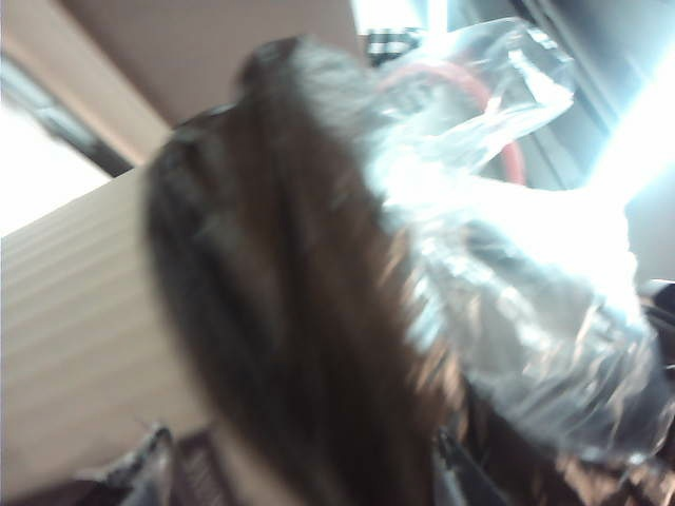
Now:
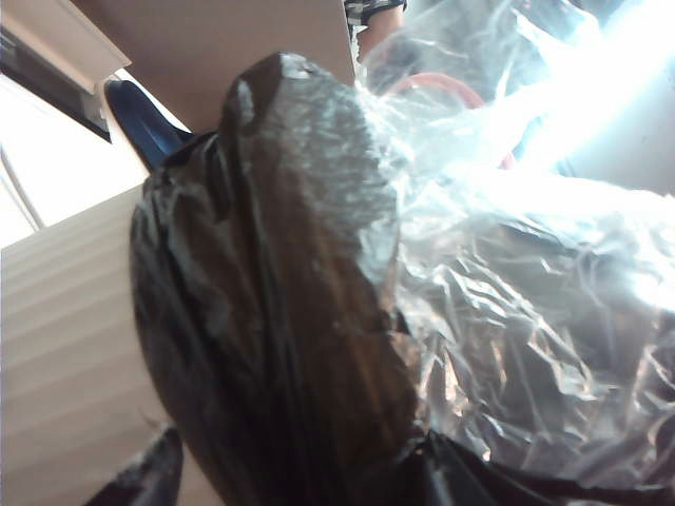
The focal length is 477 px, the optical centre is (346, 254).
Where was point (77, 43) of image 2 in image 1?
[144, 136]
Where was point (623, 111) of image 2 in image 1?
[654, 184]
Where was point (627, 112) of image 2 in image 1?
[658, 185]
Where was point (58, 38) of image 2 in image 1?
[128, 132]
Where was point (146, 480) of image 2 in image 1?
on the gripper
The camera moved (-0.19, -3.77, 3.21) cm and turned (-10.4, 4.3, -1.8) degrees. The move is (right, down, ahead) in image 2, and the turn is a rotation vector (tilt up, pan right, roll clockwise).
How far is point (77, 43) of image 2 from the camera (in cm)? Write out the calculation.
Same point in image 1: (144, 136)
Lens distortion: small
Without the rotation = (144, 136) rotated by (10.4, -4.3, 1.8) degrees = (90, 24)
Shift in y = 24 - 43 = -19 px
Pixels from centre = 24 - 254 = -230 px
Depth = (focal length * move down - pixels from centre * move ahead) / shift = (477 * (-3.77) - (-230) * 3.21) / (-19) = (-1798.29 - (-738.3)) / (-19) = -1059.99 / (-19) = 55.8 cm
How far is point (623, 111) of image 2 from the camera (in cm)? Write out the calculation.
Same point in image 1: (654, 184)
Lens distortion: small
Without the rotation = (654, 184) rotated by (10.4, -4.3, 1.8) degrees = (620, 107)
Shift in y = 107 - 111 = -4 px, too small to triangulate
Depth ≈ 309.5 cm
